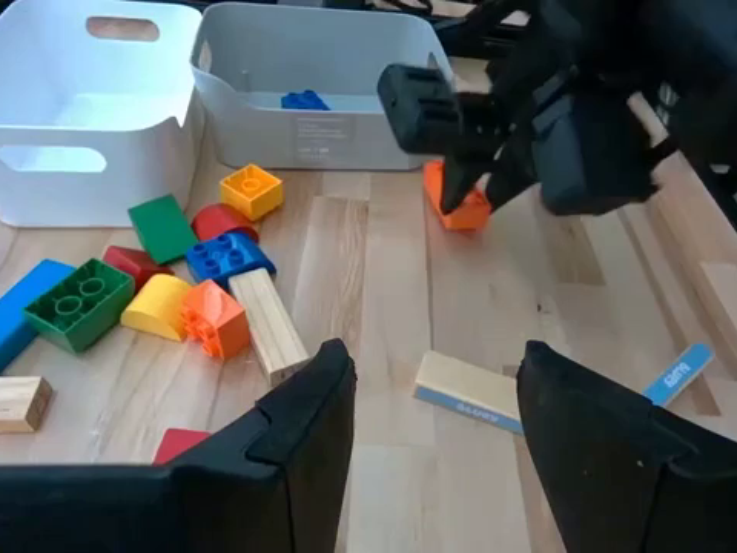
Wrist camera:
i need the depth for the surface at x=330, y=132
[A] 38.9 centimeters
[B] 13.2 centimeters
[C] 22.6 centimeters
A
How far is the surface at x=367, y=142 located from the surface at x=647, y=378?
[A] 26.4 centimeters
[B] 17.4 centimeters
A
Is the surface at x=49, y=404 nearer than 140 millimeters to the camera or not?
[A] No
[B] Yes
A
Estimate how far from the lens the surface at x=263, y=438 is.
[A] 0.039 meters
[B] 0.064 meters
B
